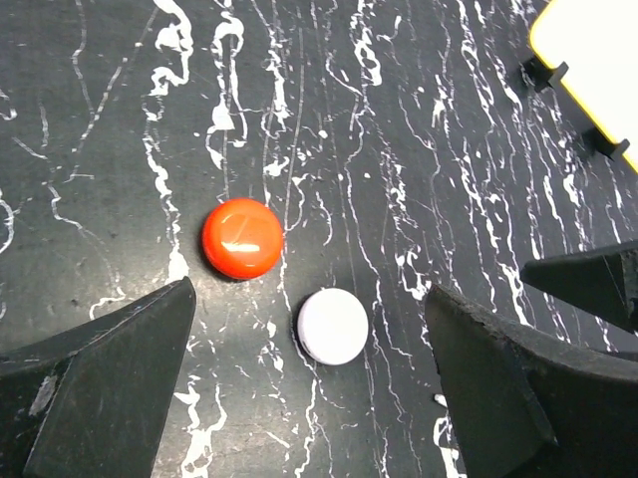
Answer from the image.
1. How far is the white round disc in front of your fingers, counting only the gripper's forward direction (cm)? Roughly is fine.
approx. 4 cm
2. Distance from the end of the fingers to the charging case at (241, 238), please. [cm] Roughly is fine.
approx. 9 cm
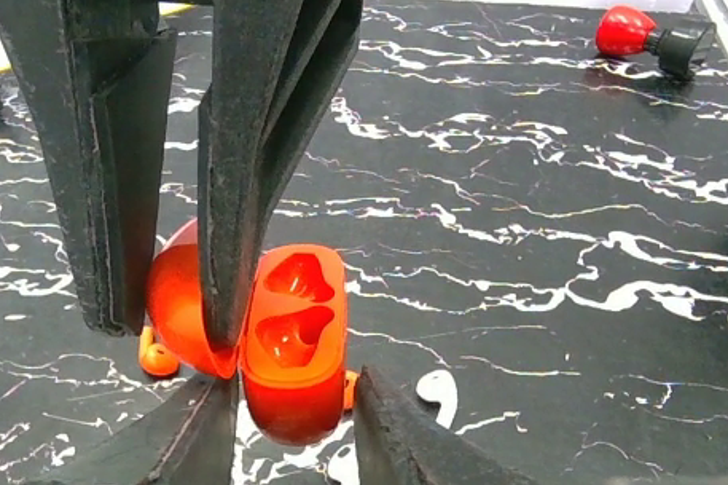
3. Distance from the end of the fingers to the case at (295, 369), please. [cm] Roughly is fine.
approx. 3 cm
